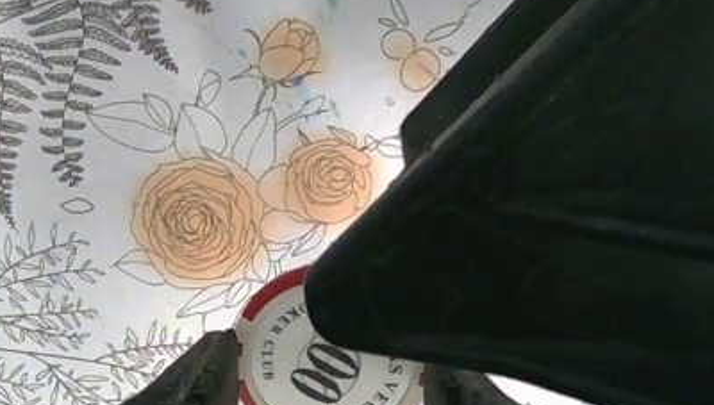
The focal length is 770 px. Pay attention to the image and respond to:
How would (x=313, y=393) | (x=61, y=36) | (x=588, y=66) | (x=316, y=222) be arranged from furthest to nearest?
(x=316, y=222), (x=61, y=36), (x=313, y=393), (x=588, y=66)

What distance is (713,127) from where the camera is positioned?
0.08 meters

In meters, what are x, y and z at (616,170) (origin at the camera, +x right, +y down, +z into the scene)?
(0.029, -0.003, 0.086)

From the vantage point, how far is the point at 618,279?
9.2 cm

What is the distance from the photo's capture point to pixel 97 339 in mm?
237

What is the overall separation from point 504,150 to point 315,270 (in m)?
0.04

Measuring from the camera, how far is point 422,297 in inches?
4.11

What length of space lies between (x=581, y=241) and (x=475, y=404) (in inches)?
1.06

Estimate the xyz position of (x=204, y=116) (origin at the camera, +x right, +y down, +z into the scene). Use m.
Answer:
(-0.045, -0.025, 0.227)

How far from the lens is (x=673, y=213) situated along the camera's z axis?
3.34 inches

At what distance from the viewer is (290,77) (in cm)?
22.7

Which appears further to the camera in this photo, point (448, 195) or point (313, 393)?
point (313, 393)

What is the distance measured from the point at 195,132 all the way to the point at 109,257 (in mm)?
47

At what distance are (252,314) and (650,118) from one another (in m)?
0.09

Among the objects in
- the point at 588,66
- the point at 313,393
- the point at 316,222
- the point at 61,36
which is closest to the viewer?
the point at 588,66

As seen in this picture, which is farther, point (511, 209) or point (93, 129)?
point (93, 129)

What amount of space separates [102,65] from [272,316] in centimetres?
11.2

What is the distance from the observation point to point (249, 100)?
0.23 m

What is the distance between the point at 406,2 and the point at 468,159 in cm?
14.3

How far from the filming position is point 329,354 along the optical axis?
0.486ft

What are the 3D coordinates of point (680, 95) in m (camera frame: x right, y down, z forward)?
(0.033, -0.011, 0.080)

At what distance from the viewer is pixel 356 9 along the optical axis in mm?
226
